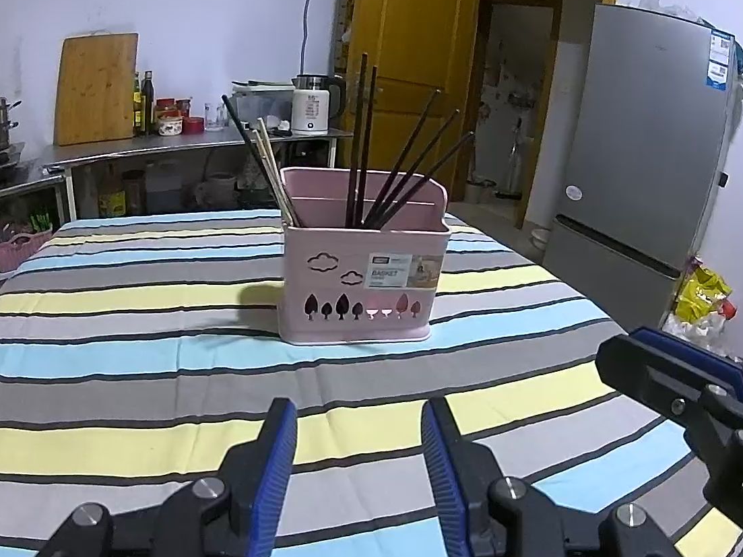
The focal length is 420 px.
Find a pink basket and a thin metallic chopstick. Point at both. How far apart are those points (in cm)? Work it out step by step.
Pink basket: pixel (353, 284), depth ≈ 35.7 cm
Thin metallic chopstick: pixel (382, 220), depth ≈ 33.3 cm
Gap across the image ≈ 5.7 cm
Depth gap = 35.7 - 33.3 = 2.4 cm
Straight-line distance = √(gap across the image² + depth gap²) = √(5.7² + 2.4²) = 6.2 cm
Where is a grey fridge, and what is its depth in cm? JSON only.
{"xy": [644, 174], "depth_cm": 98.5}
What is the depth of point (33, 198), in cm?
95.4
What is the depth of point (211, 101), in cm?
155.6
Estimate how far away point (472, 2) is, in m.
1.74
